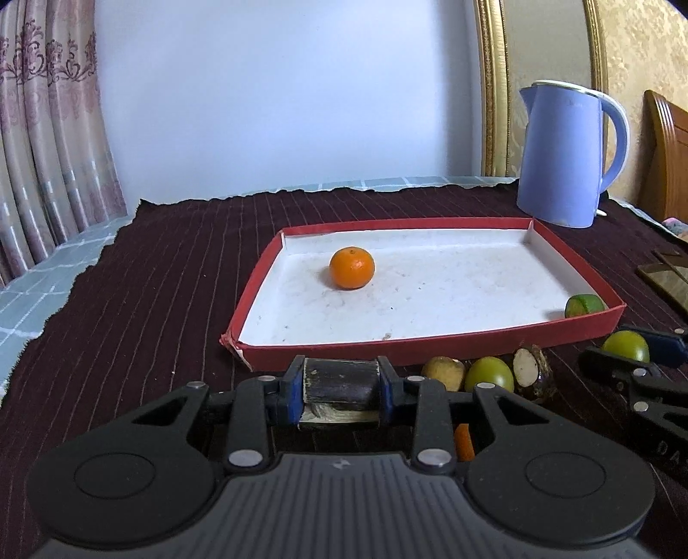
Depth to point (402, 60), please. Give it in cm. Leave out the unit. 68.5
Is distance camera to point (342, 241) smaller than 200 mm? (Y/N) N
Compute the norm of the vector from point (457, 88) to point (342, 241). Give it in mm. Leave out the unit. 673
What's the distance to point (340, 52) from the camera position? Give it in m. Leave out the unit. 0.687
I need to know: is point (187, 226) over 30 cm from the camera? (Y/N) Y
